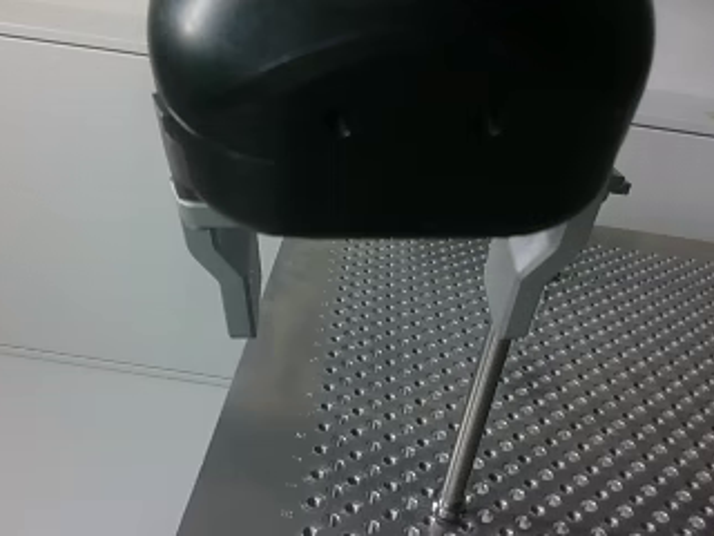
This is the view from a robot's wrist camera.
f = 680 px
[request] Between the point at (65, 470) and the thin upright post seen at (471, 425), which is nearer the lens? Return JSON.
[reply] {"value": "thin upright post seen at (471, 425)"}
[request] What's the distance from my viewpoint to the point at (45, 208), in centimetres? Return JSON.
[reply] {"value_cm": 131.5}
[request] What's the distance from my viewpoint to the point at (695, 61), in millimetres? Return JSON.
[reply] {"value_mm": 1371}
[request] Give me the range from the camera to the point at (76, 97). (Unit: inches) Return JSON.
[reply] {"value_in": 47.6}
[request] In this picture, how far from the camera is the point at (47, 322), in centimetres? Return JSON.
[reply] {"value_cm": 143.8}
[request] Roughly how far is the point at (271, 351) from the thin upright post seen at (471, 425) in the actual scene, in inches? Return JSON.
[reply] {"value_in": 7.1}
